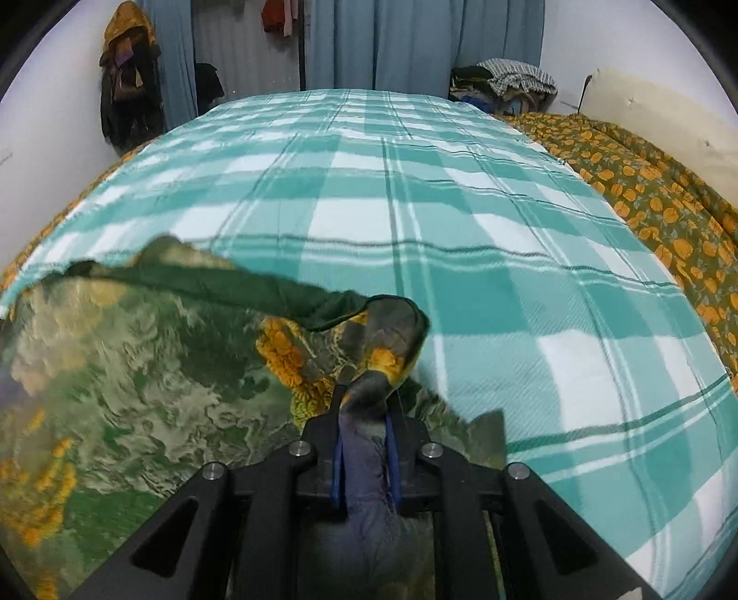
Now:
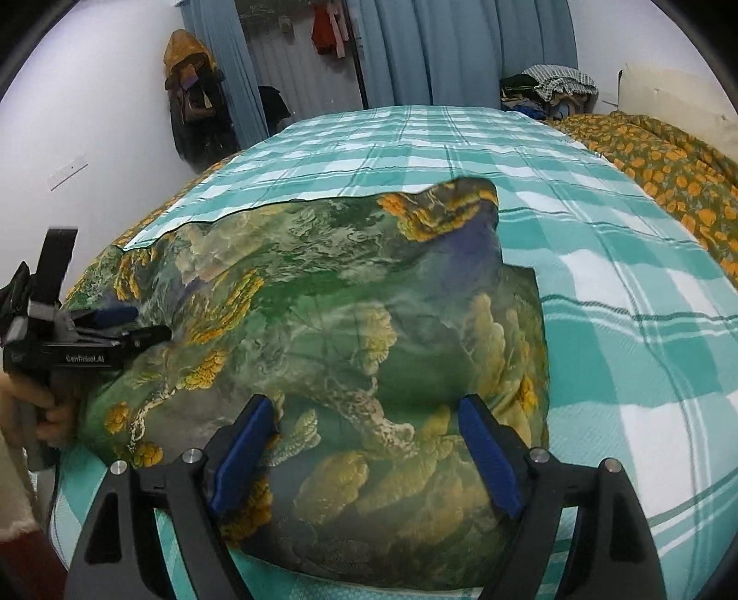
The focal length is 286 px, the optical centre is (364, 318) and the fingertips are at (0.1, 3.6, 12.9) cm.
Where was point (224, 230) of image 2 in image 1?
[59, 309]
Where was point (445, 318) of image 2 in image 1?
out of view
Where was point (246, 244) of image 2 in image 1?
[73, 354]
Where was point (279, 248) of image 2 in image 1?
[104, 393]
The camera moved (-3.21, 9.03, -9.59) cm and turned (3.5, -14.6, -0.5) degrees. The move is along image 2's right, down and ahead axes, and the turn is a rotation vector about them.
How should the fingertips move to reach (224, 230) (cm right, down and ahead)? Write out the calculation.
In image 1: (59, 309)
Lens distortion: too large to triangulate
Depth ≈ 22.5 cm
Right of the camera ≈ -12.5 cm
Down from the camera ≈ -7.9 cm
From the fingertips = (right, down, depth) - fingertips = (-12.5, -7.9, 22.5) - (0.1, 3.6, 12.9) = (-12.6, -11.5, 9.6) cm
Would closing now pinch that exact spot? no
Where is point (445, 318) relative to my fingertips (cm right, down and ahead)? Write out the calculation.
In image 1: out of view, so can't triangulate
Depth ≈ 12.2 cm
Right of the camera = (x - centre x) · depth / focal length = (445 - 364) · 12.2 / 286 = 3.5 cm
Down from the camera = (y - centre y) · depth / focal length = (318 - 318) · 12.2 / 286 = 0.0 cm
From the fingertips = (right, down, depth) - fingertips = (3.5, 0.0, 12.2) - (0.1, 3.6, 12.9) = (3.4, -3.6, -0.7) cm
Would closing now pinch that exact spot? no
